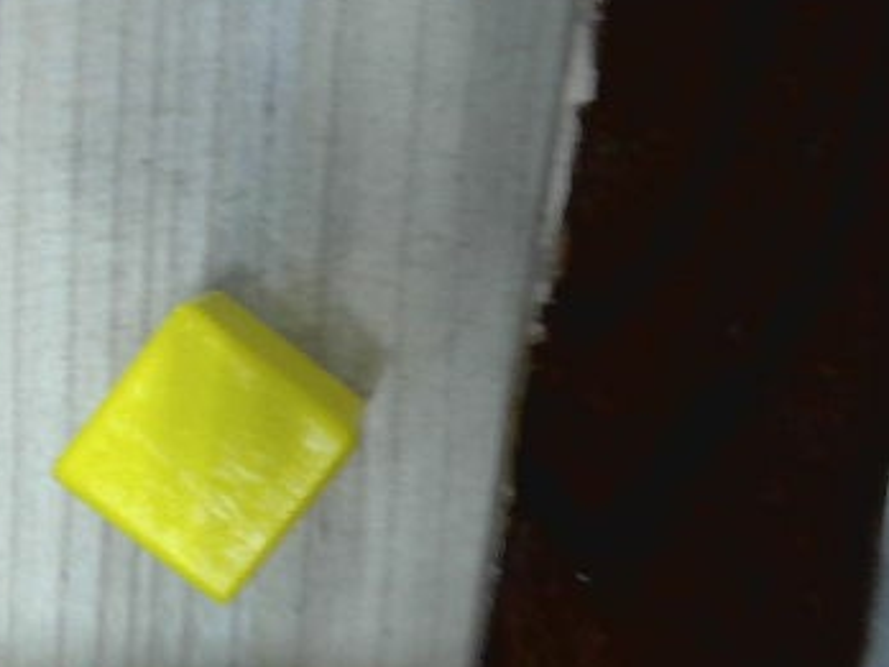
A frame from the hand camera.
Is the block near [215, 440] too wide relative to a 0.1 m gripper opening? -> no
In which direction, left or right, would the block near [215, 440] need to slide to be horizontally centred in this wrist-camera image? -> right
